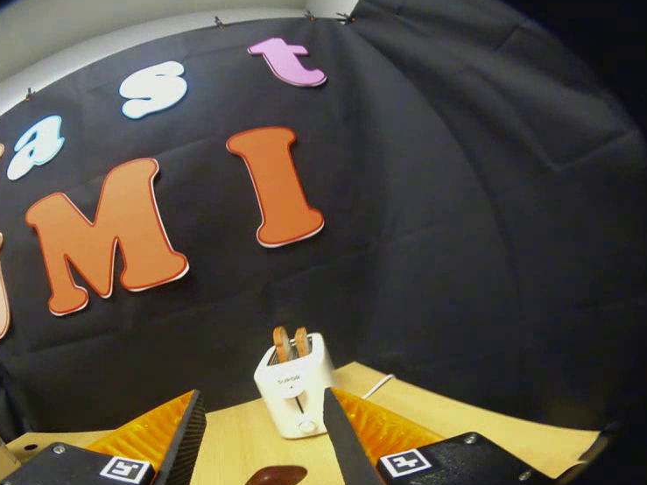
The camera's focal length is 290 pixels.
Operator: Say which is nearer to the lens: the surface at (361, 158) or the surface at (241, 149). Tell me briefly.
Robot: The surface at (241, 149), I think.
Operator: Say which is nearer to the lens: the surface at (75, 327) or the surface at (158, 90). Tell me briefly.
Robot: The surface at (75, 327), I think.
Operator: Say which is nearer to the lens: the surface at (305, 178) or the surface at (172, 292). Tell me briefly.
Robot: The surface at (172, 292), I think.
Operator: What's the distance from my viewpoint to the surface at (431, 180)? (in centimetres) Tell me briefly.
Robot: Around 59.1 cm.
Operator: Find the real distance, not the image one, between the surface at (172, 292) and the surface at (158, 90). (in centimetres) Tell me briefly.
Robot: Estimated: 59.1 cm.
